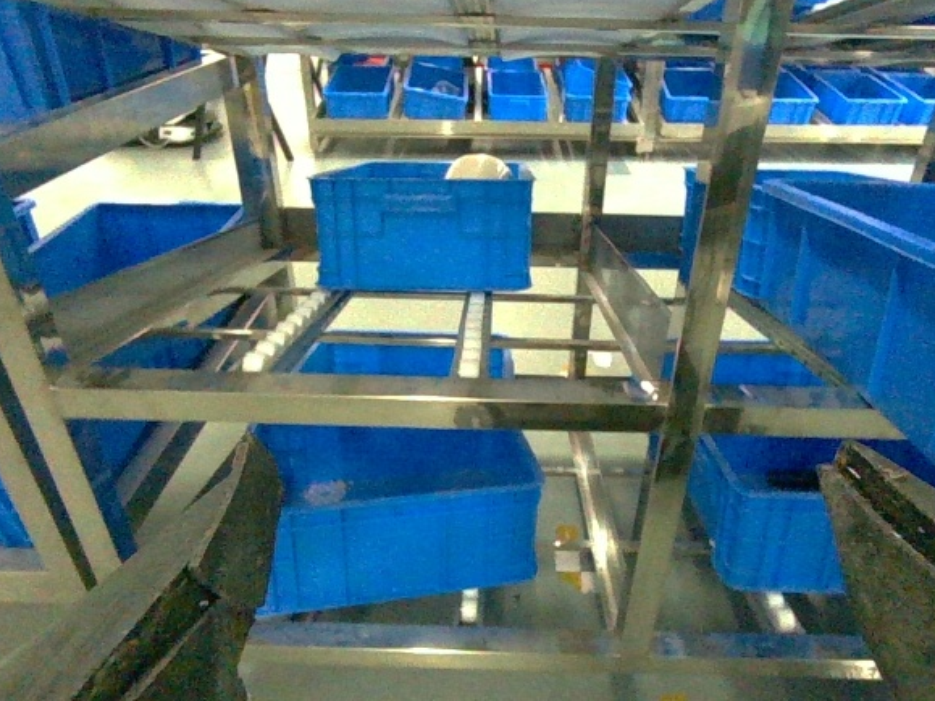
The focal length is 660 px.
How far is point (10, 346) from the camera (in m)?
0.633
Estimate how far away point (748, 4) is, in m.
0.461
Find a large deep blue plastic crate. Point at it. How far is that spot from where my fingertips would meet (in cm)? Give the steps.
Where the fingertips would meet: at (556, 477), depth ~ 10.0 cm
Large deep blue plastic crate: at (404, 228), depth ~ 92.5 cm
Ahead = object depth - fingertip depth = 92.5 - 10.0 = 82.5 cm
Right of the fingertips ~ -14.3 cm
Down from the fingertips ~ -16.6 cm
Distance = sqrt(ahead**2 + right**2 + down**2) = sqrt(82.5**2 + (-14.3)**2 + (-16.6)**2) = 85.4 cm
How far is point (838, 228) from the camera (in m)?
0.688
